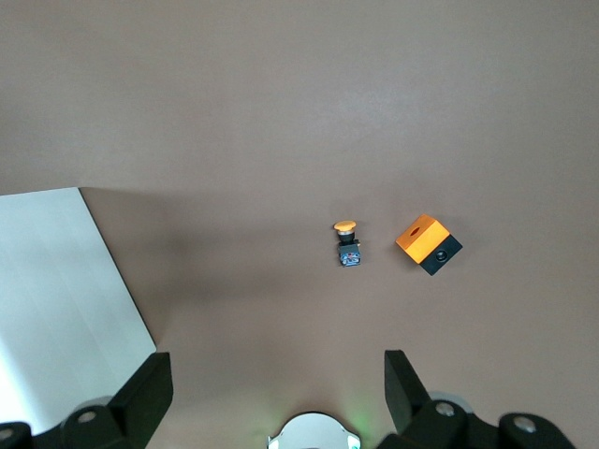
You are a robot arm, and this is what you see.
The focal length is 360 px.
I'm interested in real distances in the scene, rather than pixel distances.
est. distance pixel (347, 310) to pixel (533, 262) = 13.8 in
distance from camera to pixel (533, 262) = 25.9 in
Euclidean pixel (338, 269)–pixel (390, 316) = 5.4 in
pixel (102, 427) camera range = 3.9 in
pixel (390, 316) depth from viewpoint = 27.1 in
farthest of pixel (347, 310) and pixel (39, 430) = Pixel (347, 310)
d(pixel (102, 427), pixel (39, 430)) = 17.8 in
